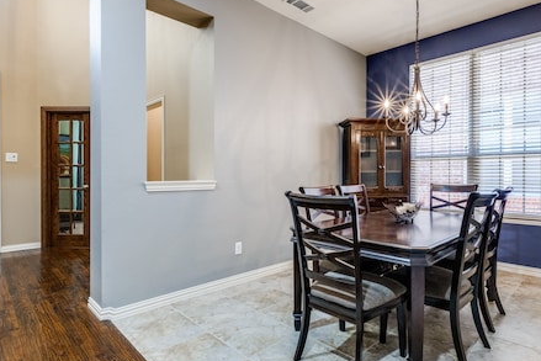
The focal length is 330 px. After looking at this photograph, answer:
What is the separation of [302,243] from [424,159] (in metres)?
3.14

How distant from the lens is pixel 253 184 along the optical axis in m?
3.38

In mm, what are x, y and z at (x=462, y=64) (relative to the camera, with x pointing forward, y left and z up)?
(3846, -2365, 1419)

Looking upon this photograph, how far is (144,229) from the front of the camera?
8.58ft

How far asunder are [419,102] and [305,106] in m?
1.59

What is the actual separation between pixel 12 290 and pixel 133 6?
8.95 feet

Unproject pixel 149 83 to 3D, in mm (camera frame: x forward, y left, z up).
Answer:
(4728, 1713, 1396)

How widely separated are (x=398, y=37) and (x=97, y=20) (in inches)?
138

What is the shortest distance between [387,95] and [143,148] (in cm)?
347

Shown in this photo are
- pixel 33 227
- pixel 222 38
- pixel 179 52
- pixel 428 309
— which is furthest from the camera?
pixel 33 227

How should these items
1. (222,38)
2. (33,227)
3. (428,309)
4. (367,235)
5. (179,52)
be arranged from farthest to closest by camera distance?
(33,227) → (179,52) → (222,38) → (428,309) → (367,235)

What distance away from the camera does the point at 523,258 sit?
338 cm

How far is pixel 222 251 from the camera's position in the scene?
123 inches

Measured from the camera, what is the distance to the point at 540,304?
8.30 ft

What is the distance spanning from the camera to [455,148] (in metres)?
3.92

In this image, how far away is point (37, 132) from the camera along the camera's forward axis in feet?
15.7

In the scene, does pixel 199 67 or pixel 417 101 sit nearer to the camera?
pixel 417 101

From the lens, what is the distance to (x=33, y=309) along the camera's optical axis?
2661 mm

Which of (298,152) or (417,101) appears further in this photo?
(298,152)

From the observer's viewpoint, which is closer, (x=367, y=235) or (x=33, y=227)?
(x=367, y=235)

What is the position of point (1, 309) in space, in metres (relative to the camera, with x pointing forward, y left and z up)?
(2.67, 2.09, -1.01)

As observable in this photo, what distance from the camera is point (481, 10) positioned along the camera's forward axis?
3.43 metres

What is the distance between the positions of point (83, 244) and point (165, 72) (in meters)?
2.77
